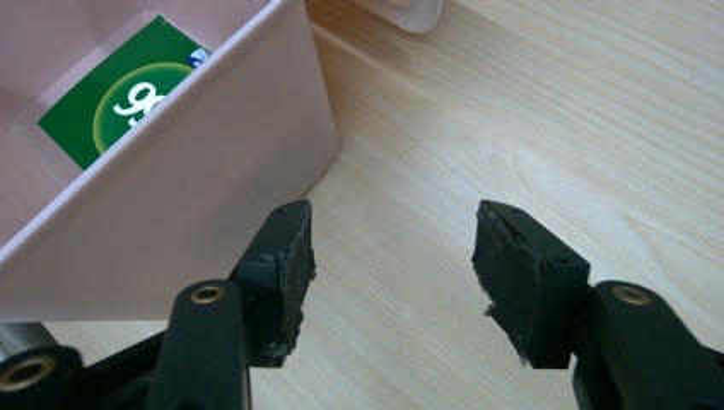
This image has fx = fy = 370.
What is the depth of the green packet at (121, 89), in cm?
16.3
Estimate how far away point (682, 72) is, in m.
0.231
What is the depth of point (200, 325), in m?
0.059
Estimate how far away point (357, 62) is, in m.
0.254
